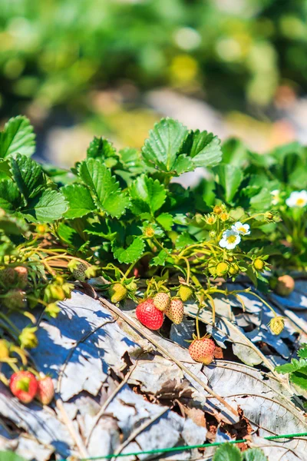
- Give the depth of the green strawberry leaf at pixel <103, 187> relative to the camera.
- 30.9 inches.
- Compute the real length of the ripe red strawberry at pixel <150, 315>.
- 1.1 inches.
